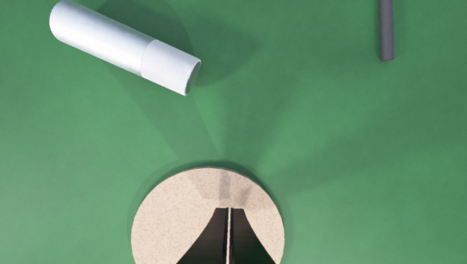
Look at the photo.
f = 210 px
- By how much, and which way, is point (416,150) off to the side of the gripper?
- Should be 11.8 centimeters to the right.
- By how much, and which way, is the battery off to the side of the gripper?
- Should be 5.0 centimeters to the left.
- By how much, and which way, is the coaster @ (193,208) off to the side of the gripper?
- Should be 2.2 centimeters to the left.
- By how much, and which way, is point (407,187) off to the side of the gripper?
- Should be 11.4 centimeters to the right.
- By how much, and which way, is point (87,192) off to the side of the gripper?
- Should be 8.8 centimeters to the left.
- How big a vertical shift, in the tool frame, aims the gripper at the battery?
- That's 9.2 centimeters up, gripper frame.
